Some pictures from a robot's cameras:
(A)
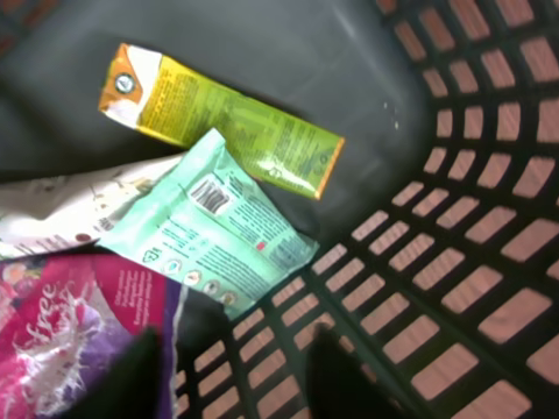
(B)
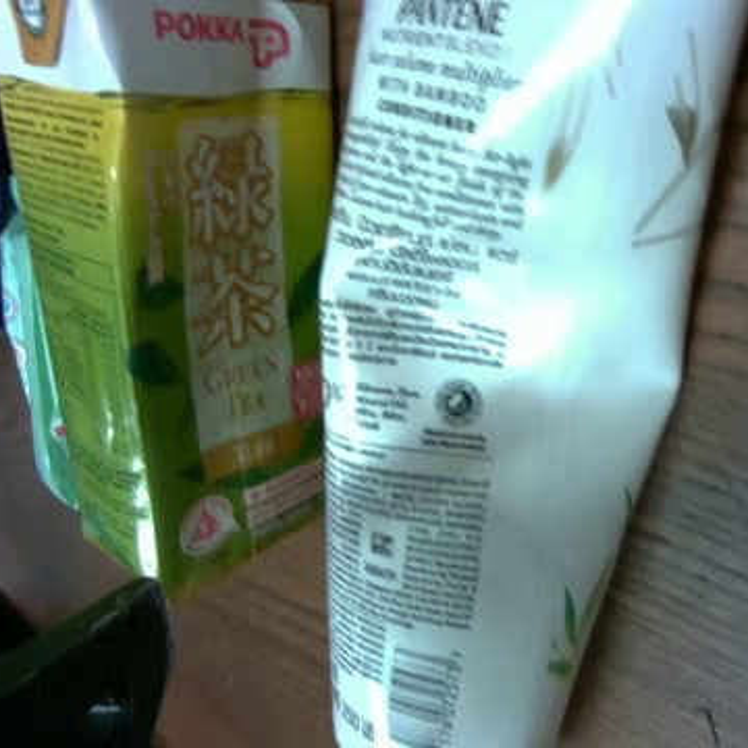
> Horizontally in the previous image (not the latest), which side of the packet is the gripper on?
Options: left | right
right
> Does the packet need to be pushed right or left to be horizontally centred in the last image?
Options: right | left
left
